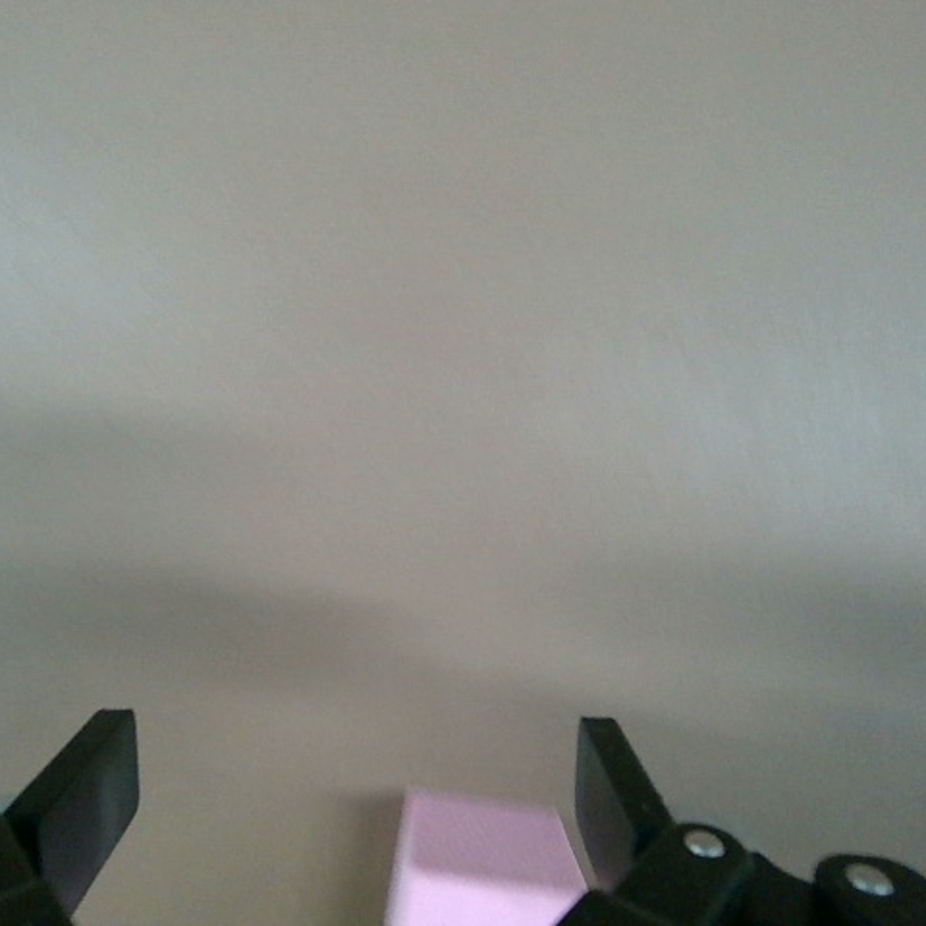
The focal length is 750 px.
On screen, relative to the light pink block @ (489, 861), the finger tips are higher.
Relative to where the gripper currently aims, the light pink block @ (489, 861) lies 2in right and 3in down.
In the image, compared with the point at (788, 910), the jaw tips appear higher.
